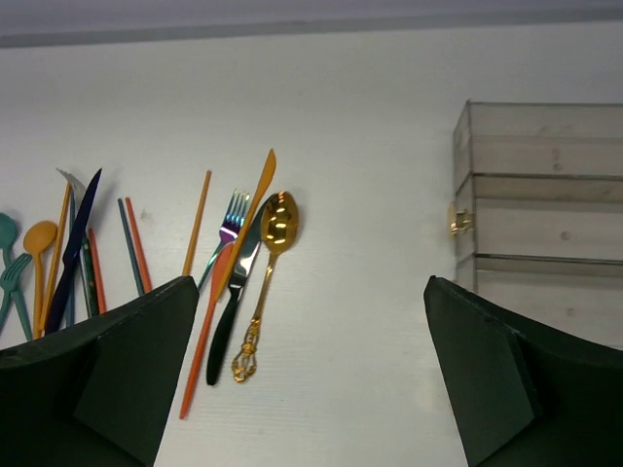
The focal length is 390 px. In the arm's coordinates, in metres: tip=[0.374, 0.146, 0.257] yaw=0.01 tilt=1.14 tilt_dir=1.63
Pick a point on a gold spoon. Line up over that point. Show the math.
Gold spoon: pixel (260, 303)
Spot straight below the gripper: (340, 322)
Gap right in the picture: about -0.085 m
Gap up in the picture: about 0.021 m
Picture right, in the arm's axes = (cos(yaw), sin(yaw)) = (cos(0.01), sin(0.01)) = (1.000, 0.010)
Picture up, in the arm's axes = (-sin(yaw), cos(yaw)) = (-0.010, 1.000)
Move = gap right * picture right + gap up * picture up = -0.085 * (1.000, 0.010) + 0.021 * (-0.010, 1.000) = (-0.085, 0.020) m
Target = tip + move = (0.374, 0.146) + (-0.085, 0.020) = (0.289, 0.166) m
Distance to move = sqrt((-0.085)^2 + 0.020^2) = 0.087 m
Lined up to begin with (within 0.02 m)? 0.087 >= 0.02, so no
